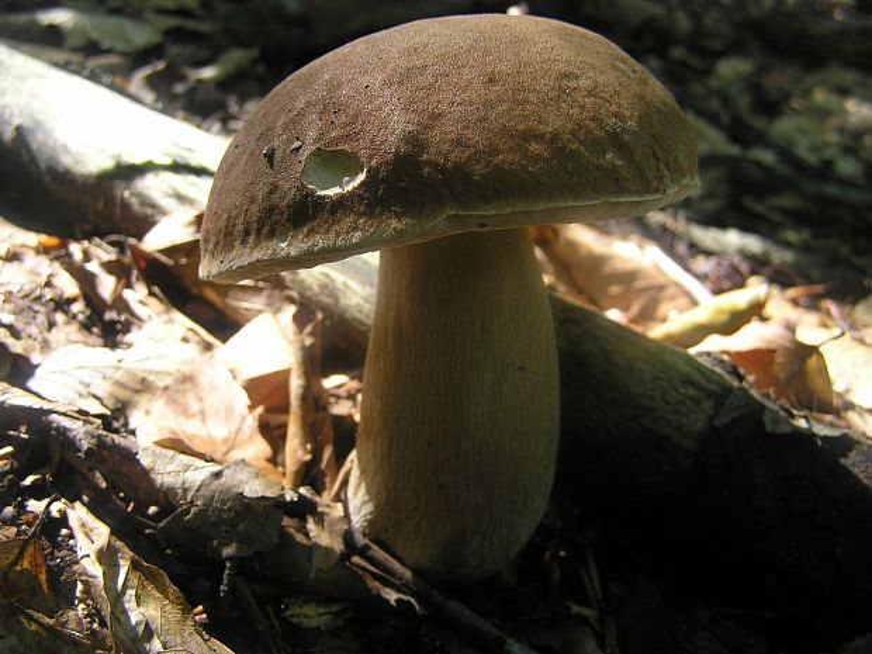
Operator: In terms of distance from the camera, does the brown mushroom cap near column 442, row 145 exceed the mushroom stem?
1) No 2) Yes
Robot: 1
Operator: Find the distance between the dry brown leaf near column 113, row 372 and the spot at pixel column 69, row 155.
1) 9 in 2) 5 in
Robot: 2
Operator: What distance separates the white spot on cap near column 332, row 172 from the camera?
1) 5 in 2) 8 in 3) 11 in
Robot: 2
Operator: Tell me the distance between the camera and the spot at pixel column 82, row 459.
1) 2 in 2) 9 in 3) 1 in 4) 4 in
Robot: 2
